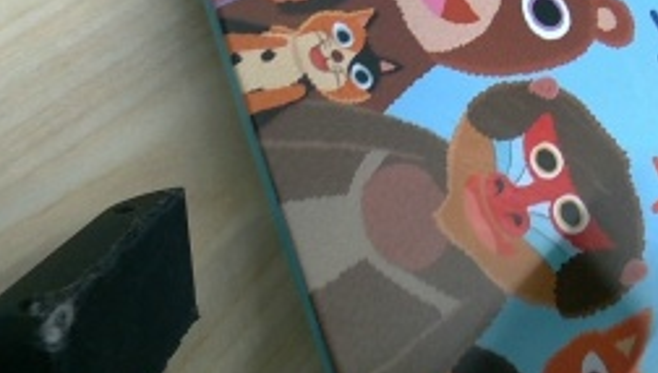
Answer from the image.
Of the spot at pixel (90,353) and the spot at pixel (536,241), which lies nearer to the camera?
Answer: The spot at pixel (90,353) is closer.
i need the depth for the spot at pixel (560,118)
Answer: The spot at pixel (560,118) sits about 4.0 in away.
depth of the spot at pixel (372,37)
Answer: It's 3.9 in away.
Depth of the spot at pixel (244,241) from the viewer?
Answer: The depth is 4.7 in.
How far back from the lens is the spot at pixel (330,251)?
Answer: Its depth is about 3.5 in.
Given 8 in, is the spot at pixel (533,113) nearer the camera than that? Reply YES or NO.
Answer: YES
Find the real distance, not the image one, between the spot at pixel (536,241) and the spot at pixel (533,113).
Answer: 0.9 in or so.
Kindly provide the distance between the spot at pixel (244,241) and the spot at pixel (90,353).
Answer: Just about 2.2 in.
